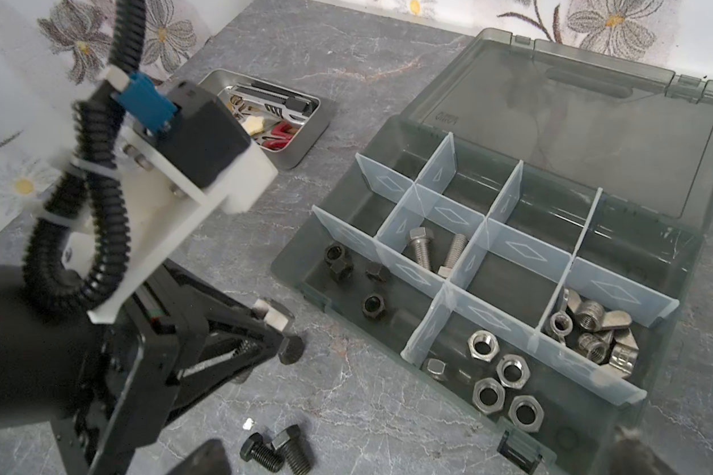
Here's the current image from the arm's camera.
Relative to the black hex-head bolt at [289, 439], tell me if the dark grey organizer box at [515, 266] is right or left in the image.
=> right
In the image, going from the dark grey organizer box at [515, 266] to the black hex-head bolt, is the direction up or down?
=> down
